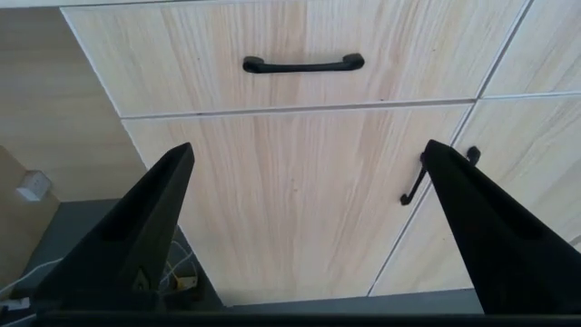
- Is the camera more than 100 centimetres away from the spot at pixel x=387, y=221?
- no
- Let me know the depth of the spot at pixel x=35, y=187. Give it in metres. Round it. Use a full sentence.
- The spot at pixel x=35, y=187 sits 1.15 metres from the camera.
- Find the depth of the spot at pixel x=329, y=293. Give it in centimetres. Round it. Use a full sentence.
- The distance between the lens and the spot at pixel x=329, y=293 is 104 centimetres.
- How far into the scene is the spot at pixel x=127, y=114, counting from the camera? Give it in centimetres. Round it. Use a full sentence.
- Along the camera's viewing axis, the spot at pixel x=127, y=114 is 37 centimetres out.
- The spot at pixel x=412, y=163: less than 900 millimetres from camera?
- yes
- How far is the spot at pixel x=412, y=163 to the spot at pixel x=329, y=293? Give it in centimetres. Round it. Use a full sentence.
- Going straight from the spot at pixel x=412, y=163 to the spot at pixel x=329, y=293 covers 69 centimetres.
